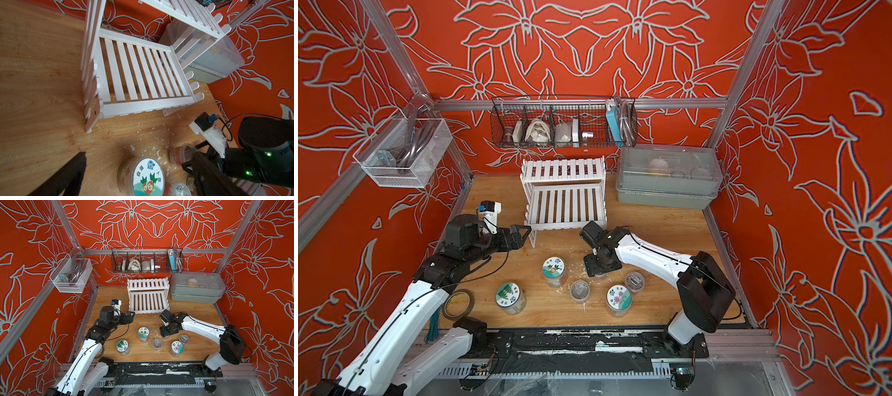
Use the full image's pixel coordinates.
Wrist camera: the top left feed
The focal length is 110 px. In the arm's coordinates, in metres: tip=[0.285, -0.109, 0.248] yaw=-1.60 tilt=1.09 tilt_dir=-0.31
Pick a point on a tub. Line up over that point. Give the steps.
Tub: pixel (181, 154)
Where the gripper would land: (92, 163)
Error right in the picture ≈ 0.249 m
Error up in the picture ≈ 0.023 m
Picture right, in the arm's axes = (cos(yaw), sin(yaw)) = (cos(-1.60), sin(-1.60)) = (-0.029, -1.000)
Picture up, in the arm's axes = (-sin(yaw), cos(yaw)) = (1.000, -0.029)
Move = error right × picture right + error up × picture up = 0.249 × (-0.029, -1.000) + 0.023 × (1.000, -0.029) = (0.016, -0.250) m
Target = tip + move = (0.285, -0.109) + (0.016, -0.250) = (0.301, -0.359) m
Distance to move = √(0.016² + (-0.250)²) = 0.251 m
Lined up before moving (within 0.02 m)? 0.251 ≥ 0.02, so no
